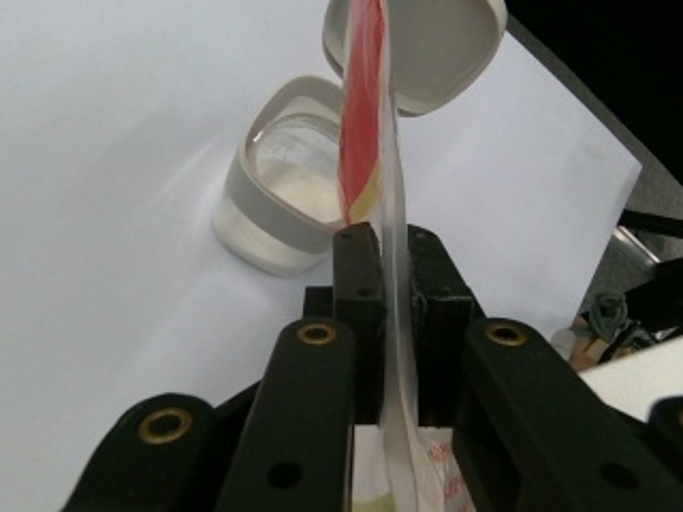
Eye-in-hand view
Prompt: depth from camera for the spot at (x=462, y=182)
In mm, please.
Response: 383 millimetres

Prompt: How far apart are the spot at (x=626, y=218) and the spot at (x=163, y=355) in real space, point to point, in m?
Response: 1.493 metres

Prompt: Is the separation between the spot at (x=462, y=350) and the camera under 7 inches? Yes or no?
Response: yes

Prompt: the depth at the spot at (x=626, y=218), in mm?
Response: 1398 millimetres

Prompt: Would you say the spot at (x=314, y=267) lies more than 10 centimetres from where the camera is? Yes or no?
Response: yes

